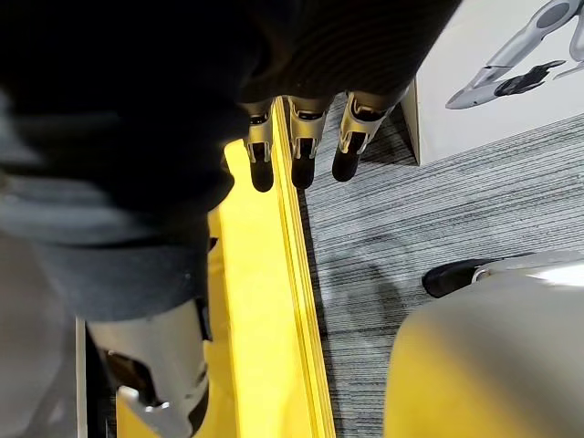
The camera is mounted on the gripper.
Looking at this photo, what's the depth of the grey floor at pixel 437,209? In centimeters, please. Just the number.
54.4
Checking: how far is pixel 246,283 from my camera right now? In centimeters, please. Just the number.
47.6
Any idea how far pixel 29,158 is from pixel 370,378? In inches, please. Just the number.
26.3
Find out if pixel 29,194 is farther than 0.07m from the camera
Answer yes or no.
No.
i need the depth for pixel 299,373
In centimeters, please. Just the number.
44.4
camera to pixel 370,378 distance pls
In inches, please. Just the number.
23.1
